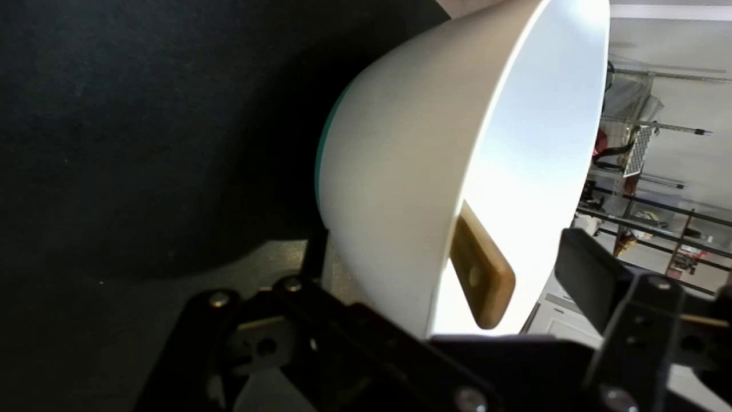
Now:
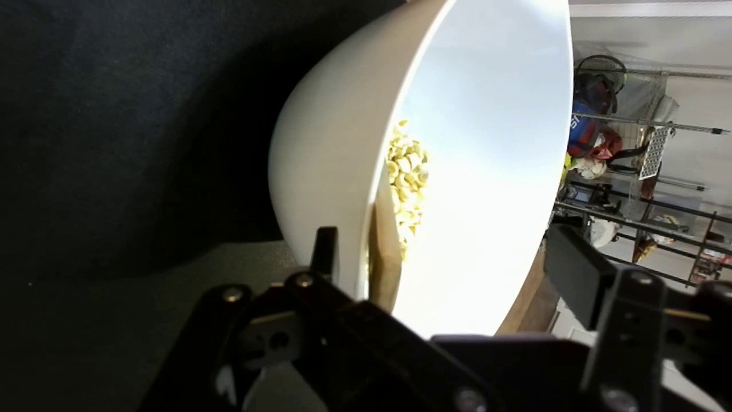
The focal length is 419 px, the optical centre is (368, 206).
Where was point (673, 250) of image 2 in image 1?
[652, 245]
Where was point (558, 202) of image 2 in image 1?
hidden
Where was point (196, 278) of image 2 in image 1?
[244, 275]
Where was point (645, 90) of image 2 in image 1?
[631, 89]
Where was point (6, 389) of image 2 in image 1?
[76, 384]
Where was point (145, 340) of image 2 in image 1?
hidden
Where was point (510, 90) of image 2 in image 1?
[542, 97]
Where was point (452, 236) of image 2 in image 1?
hidden
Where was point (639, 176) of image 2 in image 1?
[624, 173]
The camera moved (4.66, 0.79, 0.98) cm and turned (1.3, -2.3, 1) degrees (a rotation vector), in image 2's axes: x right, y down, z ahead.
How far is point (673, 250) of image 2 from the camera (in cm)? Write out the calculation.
In image 1: (652, 245)
Lens distortion: small
With the camera's turn undone = (652, 245) rotated by (-1.3, 2.3, -1) degrees = (679, 251)
Parallax in x = 679 - 673 = 6 px, too small to triangulate
Depth by eye ≈ 284.4 cm
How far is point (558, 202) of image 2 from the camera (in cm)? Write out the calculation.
In image 1: hidden, so can't triangulate
Depth by eye ≈ 286.7 cm
